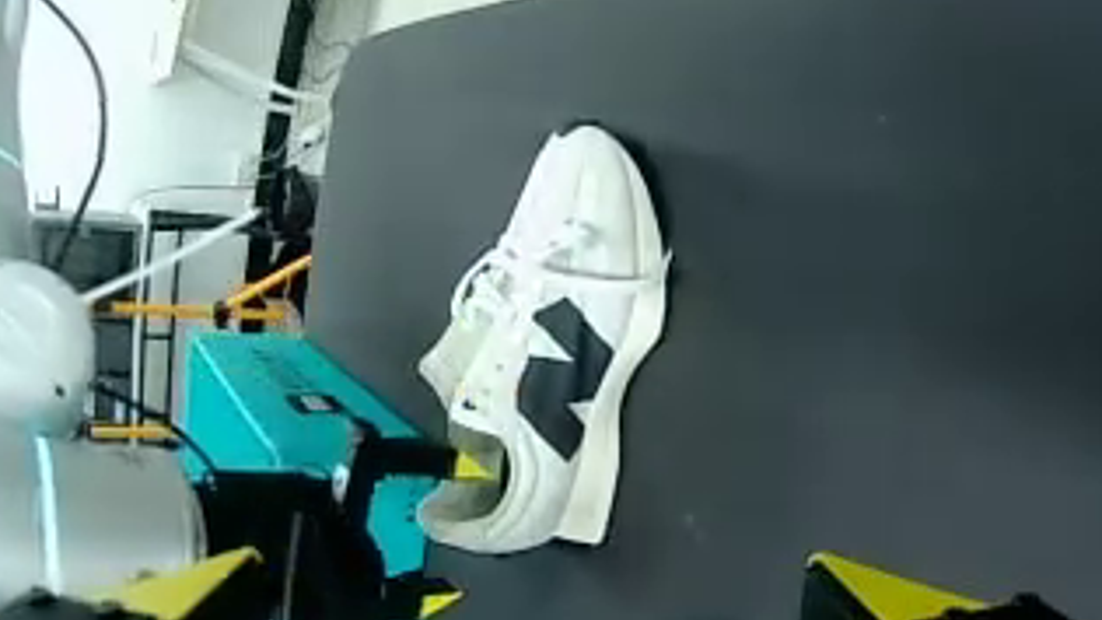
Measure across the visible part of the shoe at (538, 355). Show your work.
True size ≈ 28.1 cm
Edge pixels: (484, 551), (602, 130)
Size in the image = √((602 - 484)² + (551 - 130)²) = 437 px
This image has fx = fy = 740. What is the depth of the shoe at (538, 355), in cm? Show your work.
Depth = focal length · true size / size in the image = 740 · 28.1 / 437 = 47.6 cm
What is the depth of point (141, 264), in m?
2.593
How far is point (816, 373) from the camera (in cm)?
37.3
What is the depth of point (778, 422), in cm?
39.1
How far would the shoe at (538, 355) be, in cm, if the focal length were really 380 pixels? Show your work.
Depth = focal length · true size / size in the image = 380 · 28.1 / 437 = 24.4 cm
